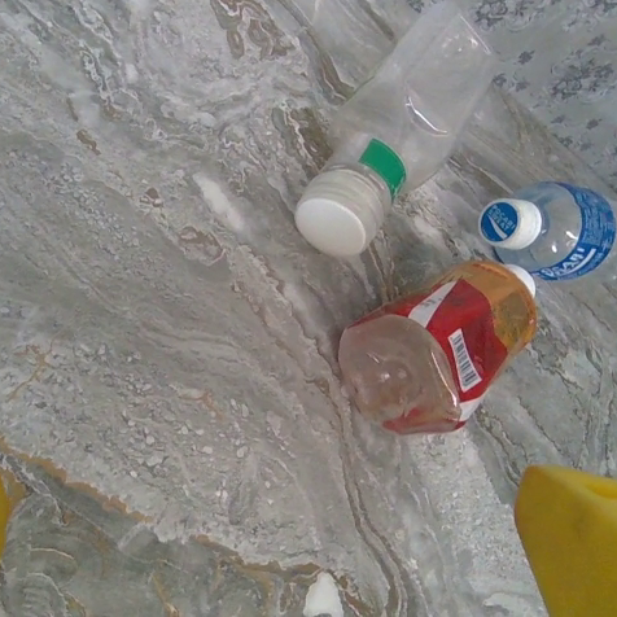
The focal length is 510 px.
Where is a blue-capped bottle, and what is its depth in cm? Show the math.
Pixel: (560, 231)
Endpoints: (546, 280), (581, 187)
Size in pixels = √((581 − 546)² + (280 − 187)²) = 99 px
Actual size ≈ 6.2 cm
Distance = focal length × actual size / size in pixels = 510 × 6.2 / 99 = 31.9 cm
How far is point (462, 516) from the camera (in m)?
0.271
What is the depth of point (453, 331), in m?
0.213
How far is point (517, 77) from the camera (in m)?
0.474
